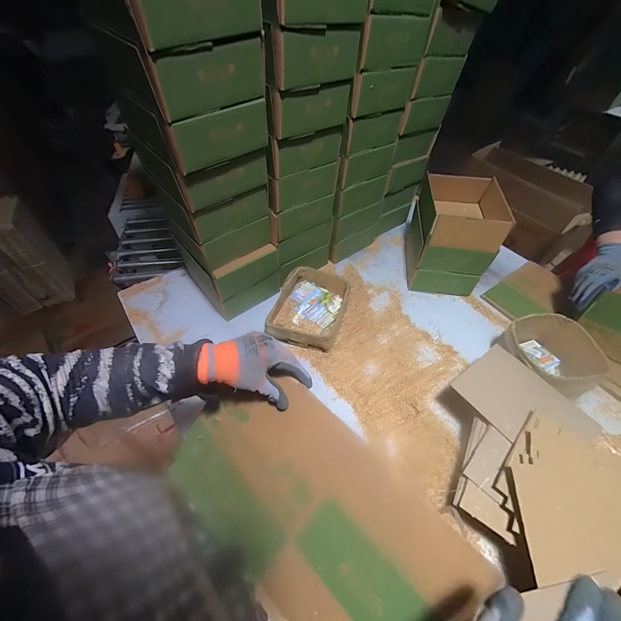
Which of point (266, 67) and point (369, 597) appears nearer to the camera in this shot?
point (369, 597)

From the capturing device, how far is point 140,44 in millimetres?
428

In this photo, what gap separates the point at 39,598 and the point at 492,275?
123.0cm

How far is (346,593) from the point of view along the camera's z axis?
1.310 ft

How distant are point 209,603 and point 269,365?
0.796 ft

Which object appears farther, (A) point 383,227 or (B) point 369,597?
(A) point 383,227

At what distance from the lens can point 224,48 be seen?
0.494 meters

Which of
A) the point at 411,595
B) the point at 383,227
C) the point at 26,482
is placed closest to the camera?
the point at 26,482

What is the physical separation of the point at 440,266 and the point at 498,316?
23.3cm

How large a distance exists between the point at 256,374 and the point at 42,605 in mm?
275

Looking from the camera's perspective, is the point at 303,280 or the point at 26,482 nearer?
the point at 26,482

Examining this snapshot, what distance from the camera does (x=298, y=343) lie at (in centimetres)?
82.4

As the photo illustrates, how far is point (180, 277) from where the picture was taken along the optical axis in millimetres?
1042

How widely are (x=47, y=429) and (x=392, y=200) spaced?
107.2 cm

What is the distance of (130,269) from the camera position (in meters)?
1.202

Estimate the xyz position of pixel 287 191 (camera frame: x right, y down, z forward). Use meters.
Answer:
(-0.058, -0.297, 0.769)

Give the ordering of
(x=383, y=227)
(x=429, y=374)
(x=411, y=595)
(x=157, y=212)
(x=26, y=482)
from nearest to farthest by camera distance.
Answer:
(x=26, y=482) → (x=411, y=595) → (x=429, y=374) → (x=383, y=227) → (x=157, y=212)

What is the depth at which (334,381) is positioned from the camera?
782 millimetres

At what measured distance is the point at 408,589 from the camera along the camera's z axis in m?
0.378

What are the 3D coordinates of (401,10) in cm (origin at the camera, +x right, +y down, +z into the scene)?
(18.5, -61.3, 63.2)

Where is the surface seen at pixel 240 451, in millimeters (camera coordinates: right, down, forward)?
(-114, 228, 501)

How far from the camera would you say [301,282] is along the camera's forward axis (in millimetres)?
945

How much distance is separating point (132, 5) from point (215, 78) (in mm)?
145
